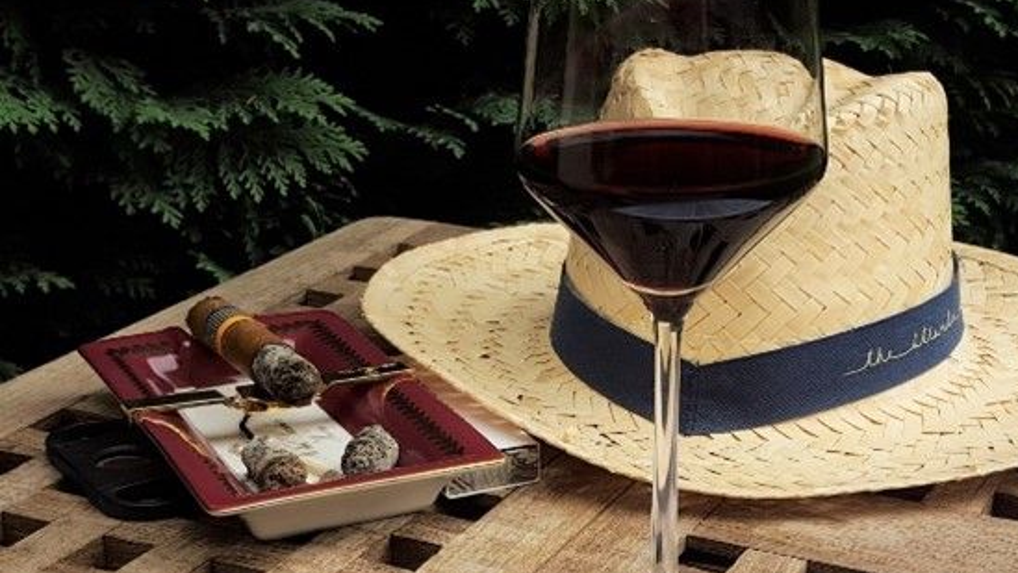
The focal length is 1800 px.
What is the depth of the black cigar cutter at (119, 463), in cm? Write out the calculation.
Edges: (48, 431), (193, 513)
Physical span across the line of sight ~ 9.6 cm
Span in the image = sqrt((193 - 48)**2 + (513 - 431)**2) = 167 px
Depth = focal length * physical span / span in the image = 1800 * 9.6 / 167 = 103.5 cm
